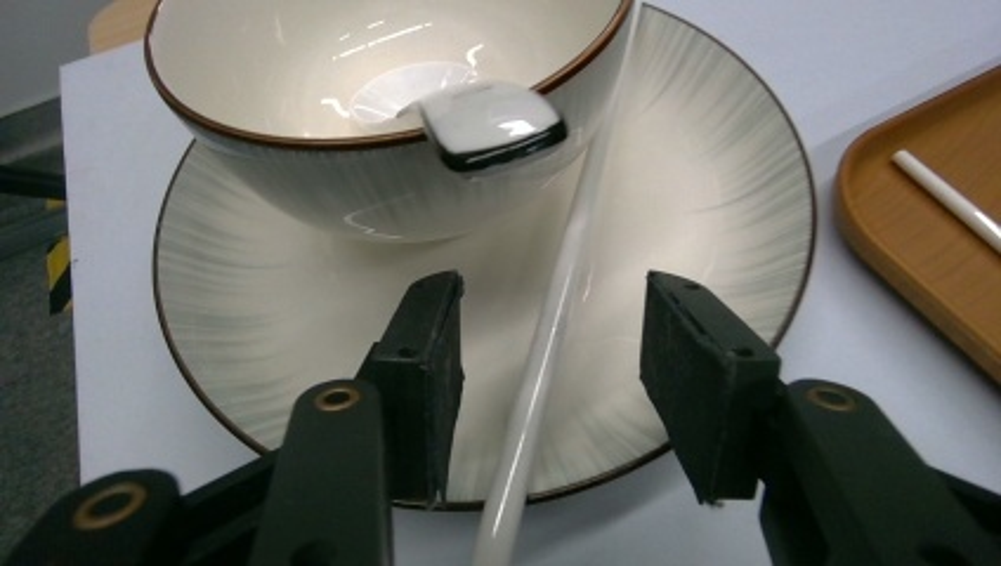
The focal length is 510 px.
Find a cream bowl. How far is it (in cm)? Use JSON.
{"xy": [289, 76], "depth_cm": 14.4}
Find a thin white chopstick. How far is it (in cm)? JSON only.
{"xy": [933, 182], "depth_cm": 15.6}
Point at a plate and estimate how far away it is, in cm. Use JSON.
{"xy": [279, 293], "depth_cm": 15.2}
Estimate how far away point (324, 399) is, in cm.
6.7
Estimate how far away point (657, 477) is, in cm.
12.7
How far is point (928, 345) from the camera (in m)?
0.137
